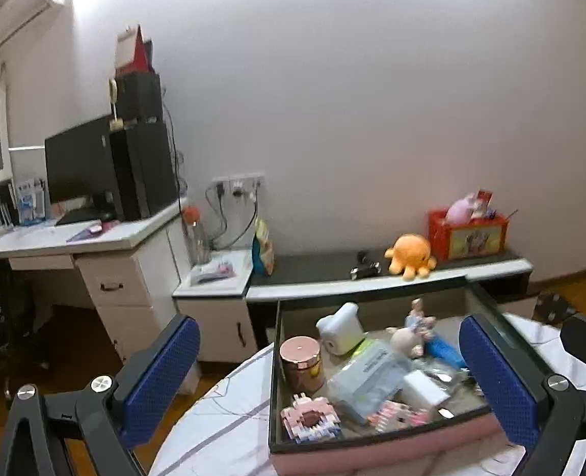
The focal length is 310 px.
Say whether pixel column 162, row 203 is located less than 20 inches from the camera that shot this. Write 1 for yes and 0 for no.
0
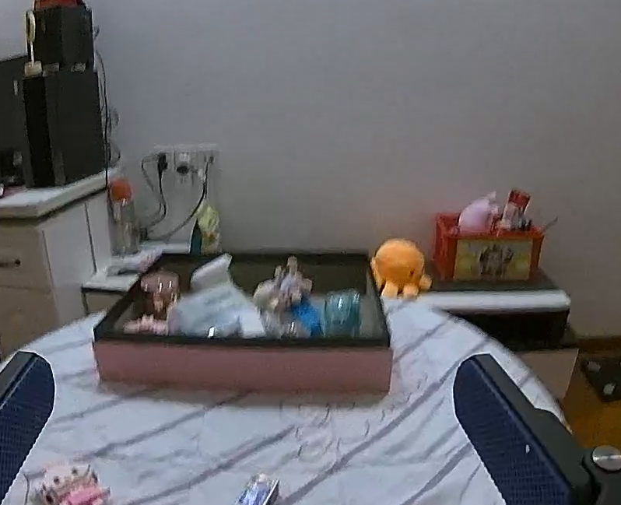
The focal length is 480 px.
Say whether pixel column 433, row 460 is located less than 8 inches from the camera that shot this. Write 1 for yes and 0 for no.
0
